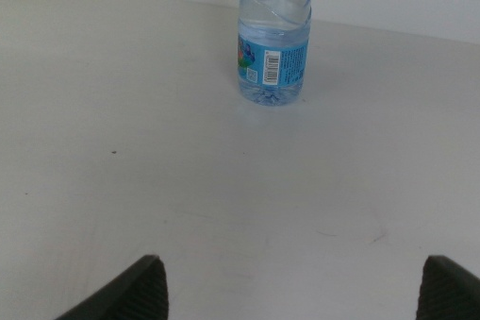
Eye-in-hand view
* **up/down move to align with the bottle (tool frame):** 6.4 centimetres up.
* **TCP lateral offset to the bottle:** 0.7 centimetres to the left.
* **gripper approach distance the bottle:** 28.1 centimetres.
